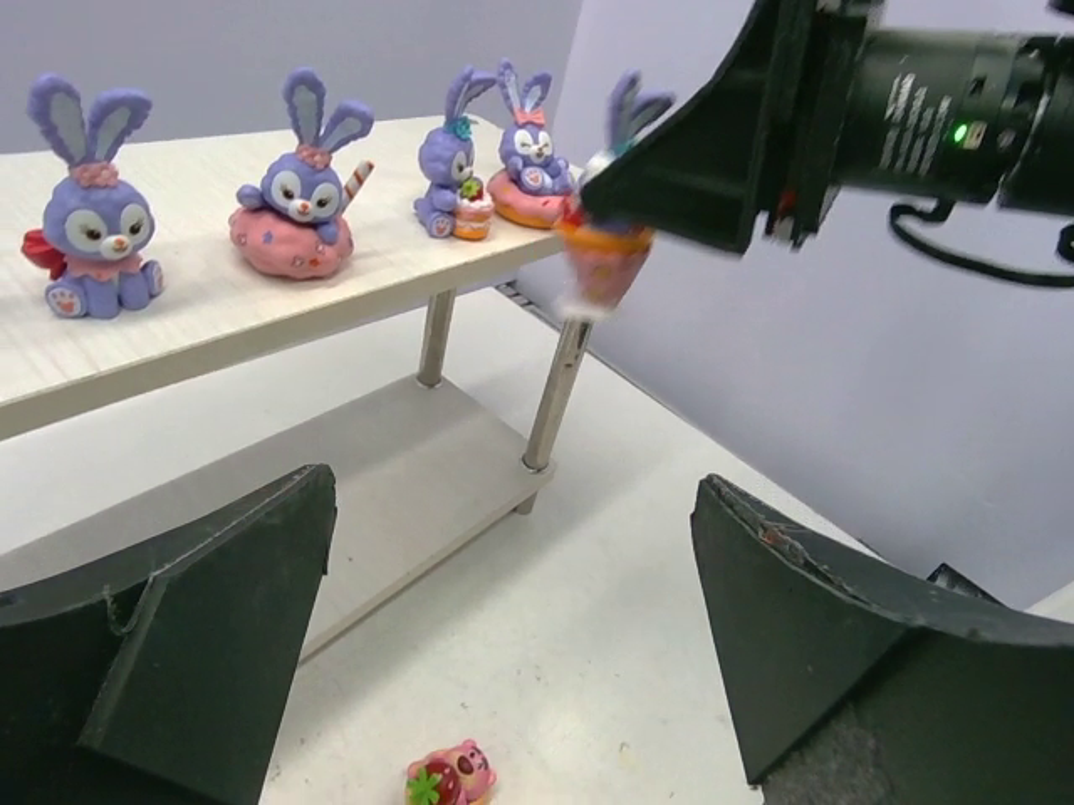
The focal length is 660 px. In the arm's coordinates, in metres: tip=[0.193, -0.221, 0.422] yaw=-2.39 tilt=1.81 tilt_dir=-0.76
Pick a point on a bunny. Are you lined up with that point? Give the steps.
Bunny: pixel (445, 155)
Going straight down, the gripper lands: below the image
Gap right in the image ≈ -0.045 m
Gap up in the image ≈ 0.257 m
Image right, in the arm's axes = (cos(yaw), sin(yaw)) = (cos(-2.39), sin(-2.39)) = (-0.731, -0.683)
Image up, in the arm's axes = (-sin(yaw), cos(yaw)) = (0.683, -0.731)
Move = gap right × image right + gap up × image up = -0.045 × (-0.731, -0.683) + 0.257 × (0.683, -0.731) = (0.208, -0.157) m
Goal = tip + move = (0.193, -0.221) + (0.208, -0.157) = (0.401, -0.378) m
Length of the move = √(0.208² + (-0.157)²) = 0.261 m
Lined up (within 0.02 m)? 0.261 ≥ 0.02, so no
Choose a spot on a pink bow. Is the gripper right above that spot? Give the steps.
Pink bow: pixel (94, 175)
Going straight down, the gripper lands: below the image
Gap right in the image ≈ -0.157 m
Gap up in the image ≈ 0.125 m
Image right, in the arm's axes = (cos(yaw), sin(yaw)) = (cos(-2.39), sin(-2.39)) = (-0.731, -0.683)
Image up, in the arm's axes = (-sin(yaw), cos(yaw)) = (0.683, -0.731)
Move = gap right × image right + gap up × image up = -0.157 × (-0.731, -0.683) + 0.125 × (0.683, -0.731) = (0.200, 0.016) m
Goal = tip + move = (0.193, -0.221) + (0.200, 0.016) = (0.393, -0.205) m
Length of the move = √(0.200² + 0.016²) = 0.201 m
Lined up (within 0.02 m)? 0.201 ≥ 0.02, so no
